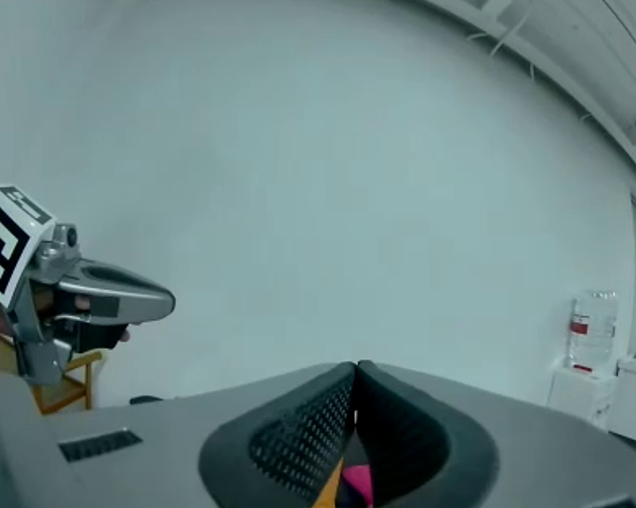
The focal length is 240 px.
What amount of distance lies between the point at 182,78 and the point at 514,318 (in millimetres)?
1820

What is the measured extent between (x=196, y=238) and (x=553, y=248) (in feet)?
5.678

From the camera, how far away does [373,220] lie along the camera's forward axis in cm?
88.6

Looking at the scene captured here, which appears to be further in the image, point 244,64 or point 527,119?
point 527,119

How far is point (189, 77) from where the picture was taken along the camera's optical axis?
0.824m

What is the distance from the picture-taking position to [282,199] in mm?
849

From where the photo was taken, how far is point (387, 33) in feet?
3.101

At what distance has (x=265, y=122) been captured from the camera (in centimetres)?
85.3

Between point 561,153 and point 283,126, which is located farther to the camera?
point 561,153

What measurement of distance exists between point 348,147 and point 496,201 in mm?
752

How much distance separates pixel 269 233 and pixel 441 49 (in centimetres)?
132.5

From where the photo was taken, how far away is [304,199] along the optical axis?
0.859 meters

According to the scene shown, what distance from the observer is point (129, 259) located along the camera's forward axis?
30.48 inches

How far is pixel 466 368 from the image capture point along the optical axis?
91.2 centimetres

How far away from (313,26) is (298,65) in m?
0.273

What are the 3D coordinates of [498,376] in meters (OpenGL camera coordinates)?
(0.841, -0.609, -0.935)

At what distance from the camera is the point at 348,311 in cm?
86.0

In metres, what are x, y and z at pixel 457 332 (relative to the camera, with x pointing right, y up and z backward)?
(0.575, -0.340, -0.912)

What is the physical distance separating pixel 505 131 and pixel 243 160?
1.317 m

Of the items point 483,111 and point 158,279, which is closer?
point 158,279

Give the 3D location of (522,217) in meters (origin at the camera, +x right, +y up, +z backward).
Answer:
(1.032, 0.177, -0.991)
